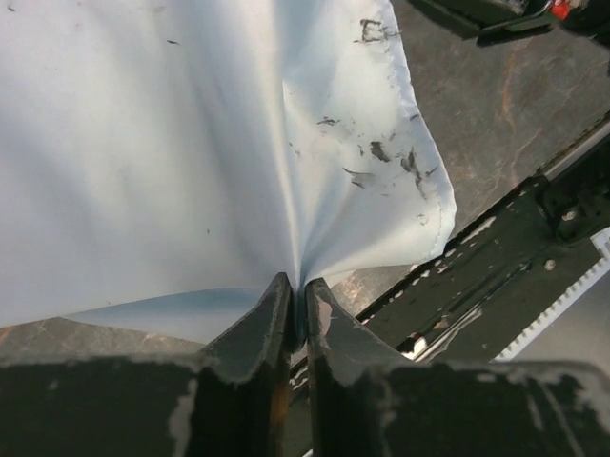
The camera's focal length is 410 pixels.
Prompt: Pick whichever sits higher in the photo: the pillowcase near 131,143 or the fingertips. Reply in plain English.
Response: The pillowcase near 131,143 is higher in the photo.

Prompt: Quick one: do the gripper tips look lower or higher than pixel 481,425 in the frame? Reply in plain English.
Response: In the frame, the gripper tips appear higher than pixel 481,425.

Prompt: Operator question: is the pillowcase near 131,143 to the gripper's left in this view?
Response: yes

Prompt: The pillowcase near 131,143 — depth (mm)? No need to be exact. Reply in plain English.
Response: Its depth is about 207 mm.

